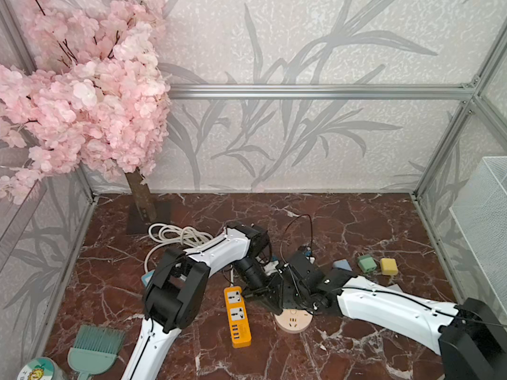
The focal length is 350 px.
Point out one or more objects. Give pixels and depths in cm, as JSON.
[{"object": "white cable of blue strip", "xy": [165, 234], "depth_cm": 109.8}, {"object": "pink cherry blossom tree", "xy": [94, 98], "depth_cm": 59.0}, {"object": "green dustpan brush", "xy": [95, 350], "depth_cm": 87.5}]
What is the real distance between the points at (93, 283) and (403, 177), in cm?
108.6
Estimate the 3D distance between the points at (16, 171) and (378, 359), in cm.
95.4
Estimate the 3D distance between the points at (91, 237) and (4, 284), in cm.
30.2
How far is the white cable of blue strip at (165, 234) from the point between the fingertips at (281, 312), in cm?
44.2
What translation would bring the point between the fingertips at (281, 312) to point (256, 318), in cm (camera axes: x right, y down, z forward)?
-6.3, 2.3, 3.1
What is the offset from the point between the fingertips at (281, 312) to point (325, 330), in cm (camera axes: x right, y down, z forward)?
11.7, 5.0, 1.2
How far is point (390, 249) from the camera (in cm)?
108.4
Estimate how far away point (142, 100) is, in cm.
67.6
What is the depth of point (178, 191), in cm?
125.5
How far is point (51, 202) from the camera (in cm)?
104.8
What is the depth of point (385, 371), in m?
0.851
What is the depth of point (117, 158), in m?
0.865
